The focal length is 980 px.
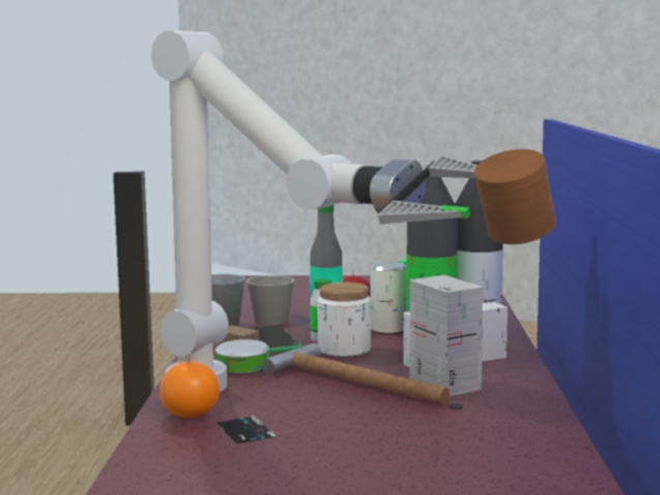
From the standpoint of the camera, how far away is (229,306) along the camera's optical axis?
1.779 m

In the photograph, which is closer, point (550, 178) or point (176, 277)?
point (176, 277)

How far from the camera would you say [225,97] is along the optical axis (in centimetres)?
134.7

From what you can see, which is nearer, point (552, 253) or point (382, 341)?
point (382, 341)

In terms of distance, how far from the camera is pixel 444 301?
140.3 centimetres

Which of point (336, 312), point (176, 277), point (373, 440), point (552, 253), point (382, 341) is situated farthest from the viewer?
point (552, 253)

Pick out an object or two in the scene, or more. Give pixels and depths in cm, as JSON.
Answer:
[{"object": "box", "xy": [446, 333], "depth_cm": 140.9}, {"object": "cup", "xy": [270, 298], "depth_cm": 182.0}, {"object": "mug", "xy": [516, 196], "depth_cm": 110.8}, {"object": "can", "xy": [388, 297], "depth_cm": 174.7}]

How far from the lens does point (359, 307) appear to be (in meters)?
1.611

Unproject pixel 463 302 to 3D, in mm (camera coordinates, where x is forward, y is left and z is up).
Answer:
(1412, -193, -80)

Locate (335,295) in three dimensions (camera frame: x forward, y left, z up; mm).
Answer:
(1606, -9, -78)

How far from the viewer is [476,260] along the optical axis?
1.702 meters

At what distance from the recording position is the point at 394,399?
1.419 meters

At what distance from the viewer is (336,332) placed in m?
1.613

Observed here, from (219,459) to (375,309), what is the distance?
609mm

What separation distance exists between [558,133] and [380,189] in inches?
36.05

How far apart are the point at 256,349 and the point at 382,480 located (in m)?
0.466

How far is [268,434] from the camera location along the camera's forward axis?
1289 millimetres

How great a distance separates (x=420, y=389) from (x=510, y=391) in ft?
0.479
